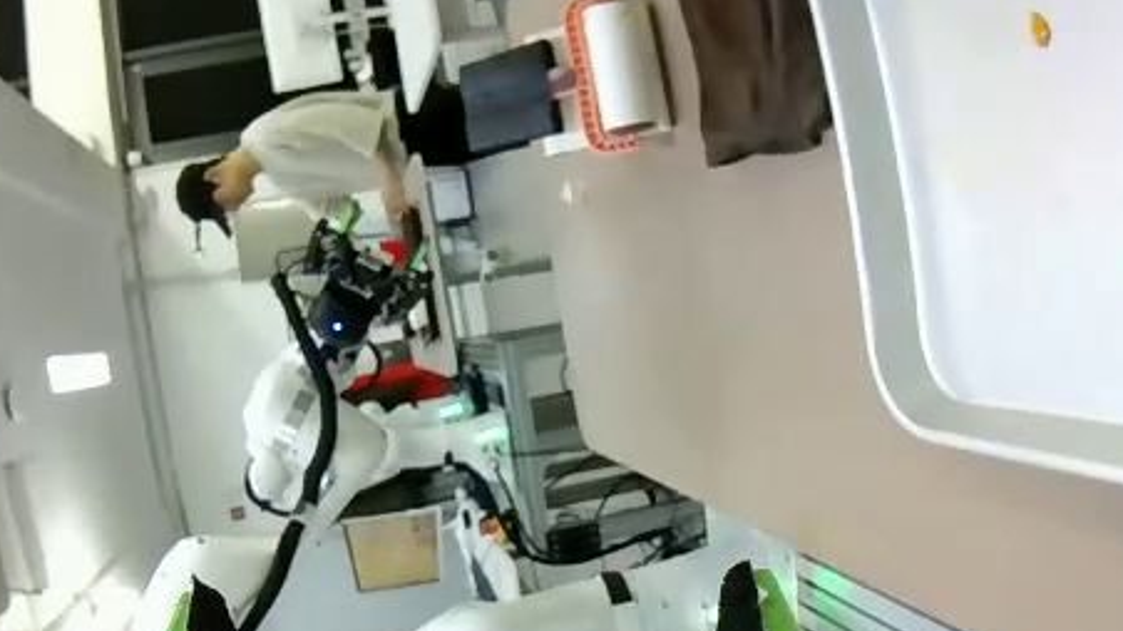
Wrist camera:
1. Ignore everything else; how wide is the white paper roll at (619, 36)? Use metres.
0.053 metres
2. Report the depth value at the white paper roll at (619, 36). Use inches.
27.4 inches
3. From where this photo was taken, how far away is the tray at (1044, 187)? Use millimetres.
319 millimetres
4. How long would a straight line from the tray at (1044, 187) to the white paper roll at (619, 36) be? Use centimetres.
42.9 centimetres
